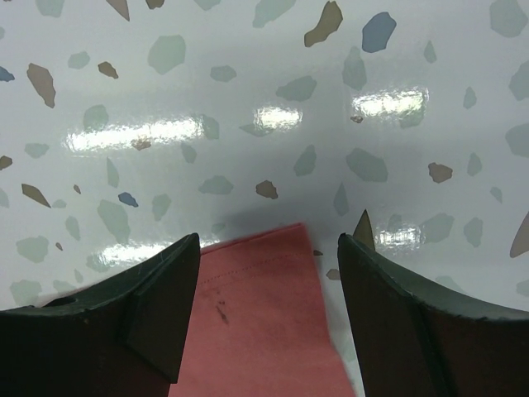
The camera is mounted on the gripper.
The distance separating the cloth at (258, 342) from the fingertips is 3in.
